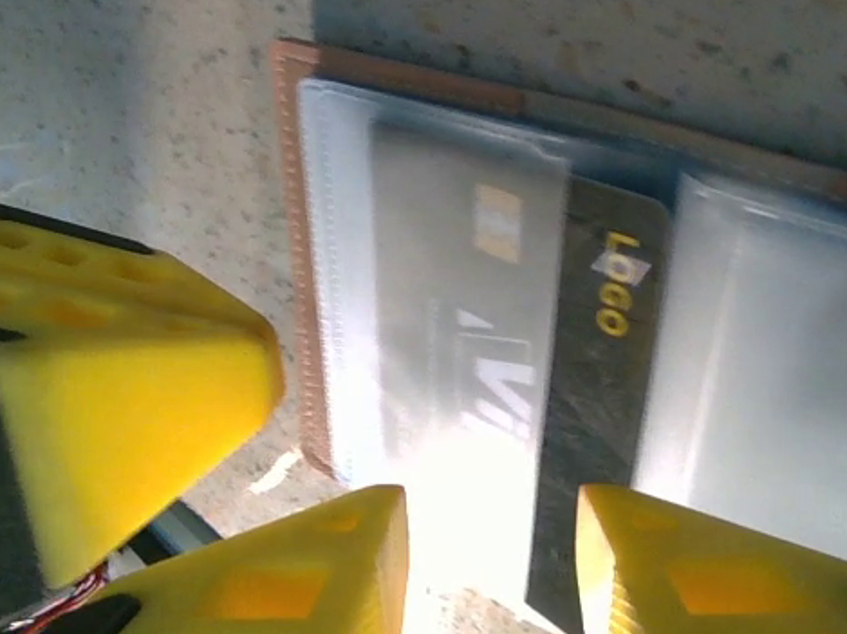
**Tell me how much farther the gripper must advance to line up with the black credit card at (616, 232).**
0.6 inches

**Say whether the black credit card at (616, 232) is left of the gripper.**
no

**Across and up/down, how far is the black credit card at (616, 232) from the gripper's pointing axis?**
right by 0.6 inches, then up by 1.4 inches

